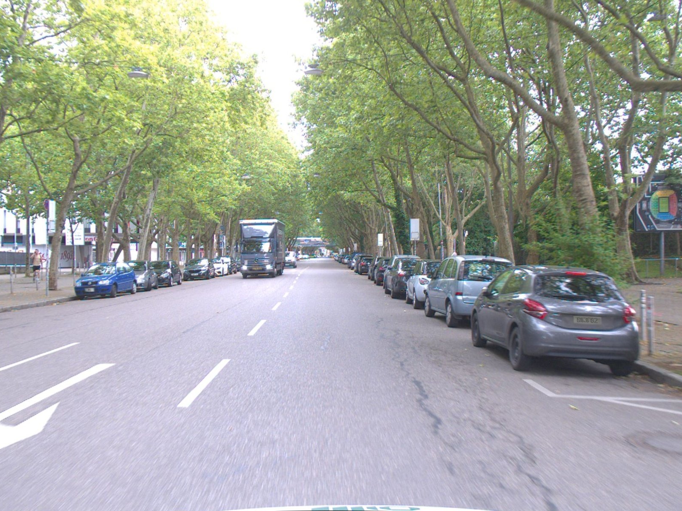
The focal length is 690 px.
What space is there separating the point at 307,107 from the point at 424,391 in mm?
37575

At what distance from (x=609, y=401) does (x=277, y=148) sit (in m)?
66.5

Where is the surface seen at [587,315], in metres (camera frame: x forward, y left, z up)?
(9.47, -3.36, -0.78)

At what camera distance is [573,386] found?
28.2 feet

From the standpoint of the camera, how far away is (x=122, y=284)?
95.1 ft

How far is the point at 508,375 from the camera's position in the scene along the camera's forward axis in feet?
30.4

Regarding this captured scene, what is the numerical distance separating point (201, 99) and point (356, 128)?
26.7ft

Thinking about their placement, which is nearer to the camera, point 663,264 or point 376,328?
point 376,328

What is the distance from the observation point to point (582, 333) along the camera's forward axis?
937cm

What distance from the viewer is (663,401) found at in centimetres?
785

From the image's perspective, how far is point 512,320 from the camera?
402 inches

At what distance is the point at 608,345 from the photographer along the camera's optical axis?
939 cm

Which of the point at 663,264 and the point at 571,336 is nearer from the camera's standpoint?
the point at 571,336

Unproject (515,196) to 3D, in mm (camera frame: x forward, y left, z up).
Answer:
(46985, -11838, 3855)

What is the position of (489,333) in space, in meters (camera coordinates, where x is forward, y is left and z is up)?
(11.85, -2.55, -1.28)

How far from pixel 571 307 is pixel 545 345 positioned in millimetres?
623

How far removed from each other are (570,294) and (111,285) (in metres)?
22.3

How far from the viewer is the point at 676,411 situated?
24.3ft

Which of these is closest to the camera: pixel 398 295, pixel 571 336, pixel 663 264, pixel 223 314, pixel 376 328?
pixel 571 336

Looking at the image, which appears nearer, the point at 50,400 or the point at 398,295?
the point at 50,400

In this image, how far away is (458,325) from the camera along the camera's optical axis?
15.7 m

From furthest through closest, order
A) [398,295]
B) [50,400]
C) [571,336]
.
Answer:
[398,295] > [571,336] > [50,400]

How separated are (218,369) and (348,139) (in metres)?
29.7
